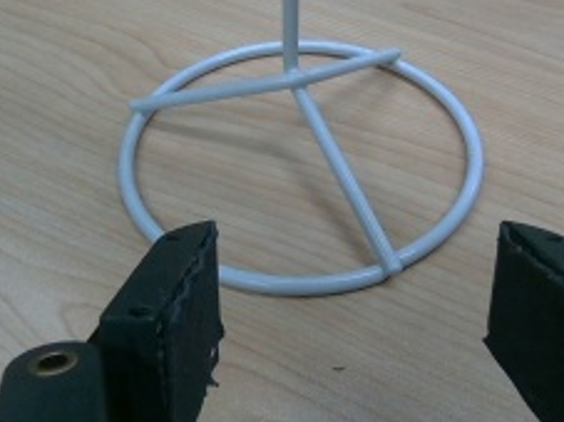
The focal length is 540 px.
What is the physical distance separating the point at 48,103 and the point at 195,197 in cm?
8.7

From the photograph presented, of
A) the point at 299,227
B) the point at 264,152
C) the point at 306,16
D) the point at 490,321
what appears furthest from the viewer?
the point at 306,16

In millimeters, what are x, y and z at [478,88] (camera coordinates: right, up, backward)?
(84, 53, -228)

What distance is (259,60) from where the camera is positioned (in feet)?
0.807

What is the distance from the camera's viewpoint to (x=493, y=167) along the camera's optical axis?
19.6 cm

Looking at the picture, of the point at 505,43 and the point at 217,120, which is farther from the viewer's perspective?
the point at 505,43

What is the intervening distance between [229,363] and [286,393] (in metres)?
0.018

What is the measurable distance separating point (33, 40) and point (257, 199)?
0.501 ft

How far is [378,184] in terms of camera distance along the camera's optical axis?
19.2 cm

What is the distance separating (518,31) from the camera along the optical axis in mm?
258

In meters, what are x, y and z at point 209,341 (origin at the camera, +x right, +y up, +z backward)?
(-0.012, -0.022, -0.091)

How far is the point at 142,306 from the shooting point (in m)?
0.072

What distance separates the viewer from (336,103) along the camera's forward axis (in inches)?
8.81

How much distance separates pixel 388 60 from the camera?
23.2 cm

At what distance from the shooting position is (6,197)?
7.66 inches

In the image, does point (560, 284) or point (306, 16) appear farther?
point (306, 16)

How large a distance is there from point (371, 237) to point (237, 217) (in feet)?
0.155

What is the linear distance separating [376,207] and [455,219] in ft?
0.089

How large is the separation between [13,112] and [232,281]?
0.422 feet

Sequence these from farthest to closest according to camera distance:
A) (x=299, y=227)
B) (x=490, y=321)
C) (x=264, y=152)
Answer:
1. (x=264, y=152)
2. (x=299, y=227)
3. (x=490, y=321)

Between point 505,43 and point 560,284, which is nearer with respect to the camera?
point 560,284

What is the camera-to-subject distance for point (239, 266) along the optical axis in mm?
171

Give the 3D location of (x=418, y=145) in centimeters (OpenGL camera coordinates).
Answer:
(5.3, 2.5, -20.5)
